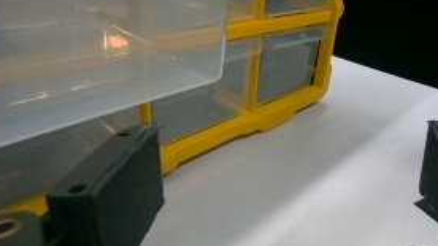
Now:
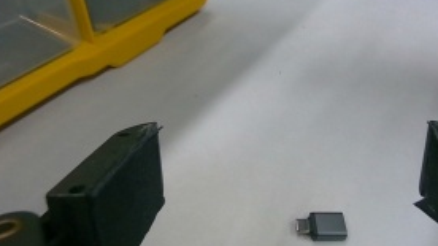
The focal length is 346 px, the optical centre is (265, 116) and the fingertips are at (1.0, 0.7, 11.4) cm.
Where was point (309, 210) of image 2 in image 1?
out of view
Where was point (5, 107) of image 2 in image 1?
[199, 144]
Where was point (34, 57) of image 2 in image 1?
[217, 116]
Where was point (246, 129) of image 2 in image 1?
[363, 187]
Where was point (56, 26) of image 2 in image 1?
[228, 98]
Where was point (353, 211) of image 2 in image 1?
out of view
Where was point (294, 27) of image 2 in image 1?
[393, 122]
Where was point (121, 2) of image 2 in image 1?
[272, 88]
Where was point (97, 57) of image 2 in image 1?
[254, 122]
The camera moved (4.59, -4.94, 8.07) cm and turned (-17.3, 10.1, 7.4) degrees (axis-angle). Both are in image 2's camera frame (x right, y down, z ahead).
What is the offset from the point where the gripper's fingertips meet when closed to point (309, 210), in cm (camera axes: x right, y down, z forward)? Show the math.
Match in image 1: out of view, so can't triangulate
Depth: about 19.7 cm
Right of the camera = (x - centre x) * depth / focal length = (309 - 265) * 19.7 / 346 = 2.5 cm
Down from the camera = (y - centre y) * depth / focal length = (210 - 116) * 19.7 / 346 = 5.4 cm
From the fingertips = (right, down, depth) - fingertips = (2.5, 5.4, 19.7) - (1.0, 0.7, 11.4) = (1.5, 4.7, 8.3) cm
Would the fingertips close on that exact spot? no
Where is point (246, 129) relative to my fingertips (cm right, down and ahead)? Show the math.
Match in image 1: (363, 187)
Lens distortion: small
Without the rotation = (363, 187) rotated by (17.3, -10.1, -7.4) degrees = (300, 72)
Shift in y = 72 - 129 = -57 px
Pixels from centre = 72 - 116 = -44 px
Depth = (focal length * move down - pixels from centre * move ahead) / shift = (346 * (-4.94) - (-44) * 8.07) / (-57) = (-1709.24 - (-355.08)) / (-57) = -1354.16 / (-57) = 23.8 cm
Right of the camera = (x - centre x) * depth / focal length = (246 - 265) * 23.8 / 346 = -1.3 cm
Down from the camera = (y - centre y) * depth / focal length = (129 - 116) * 23.8 / 346 = 0.9 cm
From the fingertips = (right, down, depth) - fingertips = (-1.3, 0.9, 23.8) - (1.0, 0.7, 11.4) = (-2.3, 0.2, 12.4) cm
Would the fingertips close on that exact spot? no
